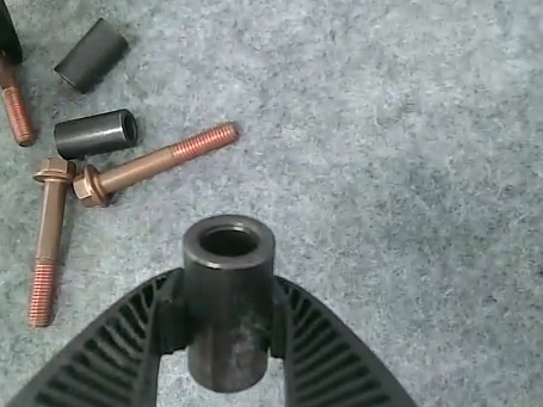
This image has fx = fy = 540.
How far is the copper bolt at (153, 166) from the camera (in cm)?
23.7
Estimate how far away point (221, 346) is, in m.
0.12
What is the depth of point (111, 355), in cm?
9.7
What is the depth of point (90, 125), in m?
0.24
